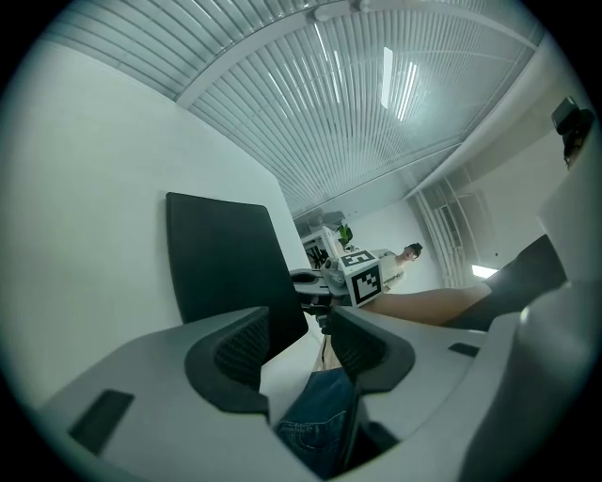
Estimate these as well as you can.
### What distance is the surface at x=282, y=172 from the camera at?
Approx. 62.0 centimeters.

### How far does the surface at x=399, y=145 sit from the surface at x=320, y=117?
Approx. 68.1 centimeters.

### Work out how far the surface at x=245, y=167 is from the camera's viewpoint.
Approx. 36.0 centimeters.

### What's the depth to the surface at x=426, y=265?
Approx. 291.7 centimeters.

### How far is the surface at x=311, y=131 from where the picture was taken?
Approx. 44.4 centimeters.

